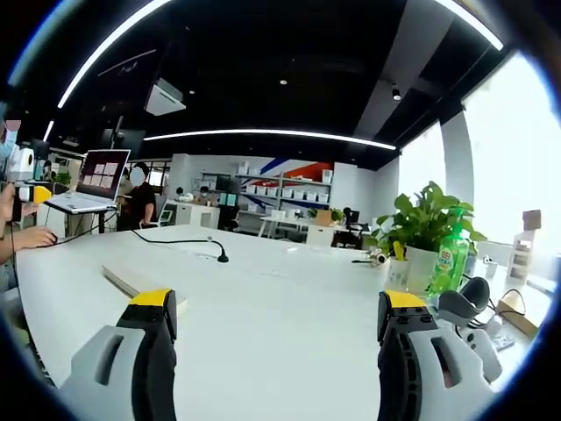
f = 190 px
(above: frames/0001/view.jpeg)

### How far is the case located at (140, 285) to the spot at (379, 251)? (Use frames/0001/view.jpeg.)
0.89 metres

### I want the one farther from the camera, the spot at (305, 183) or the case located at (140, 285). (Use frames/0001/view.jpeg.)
the spot at (305, 183)

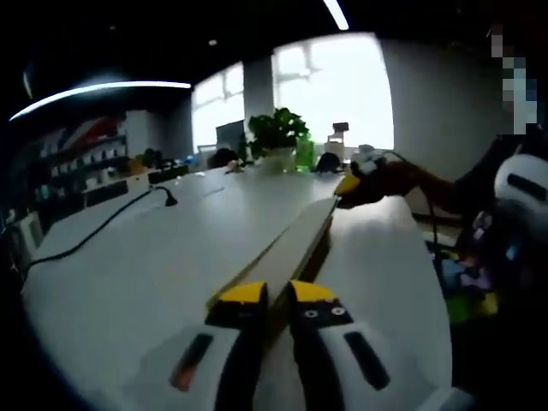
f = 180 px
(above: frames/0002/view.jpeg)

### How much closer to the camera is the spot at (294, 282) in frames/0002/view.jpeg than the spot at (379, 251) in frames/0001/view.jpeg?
0.65 metres

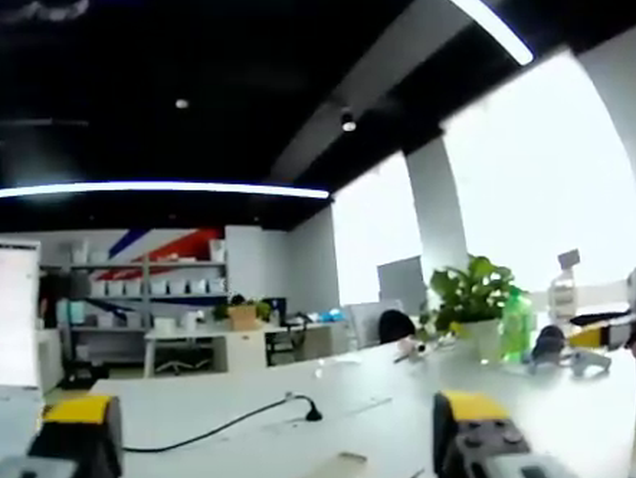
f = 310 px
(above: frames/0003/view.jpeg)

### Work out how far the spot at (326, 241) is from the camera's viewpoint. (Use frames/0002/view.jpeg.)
0.25 metres

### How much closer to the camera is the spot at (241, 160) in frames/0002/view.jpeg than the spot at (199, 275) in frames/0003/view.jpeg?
3.86 metres

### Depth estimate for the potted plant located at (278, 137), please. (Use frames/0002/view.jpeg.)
0.92 metres

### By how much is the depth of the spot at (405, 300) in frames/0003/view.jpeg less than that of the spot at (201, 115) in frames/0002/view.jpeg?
0.52 metres

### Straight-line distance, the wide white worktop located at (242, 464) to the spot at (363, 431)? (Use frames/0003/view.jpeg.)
0.23 metres

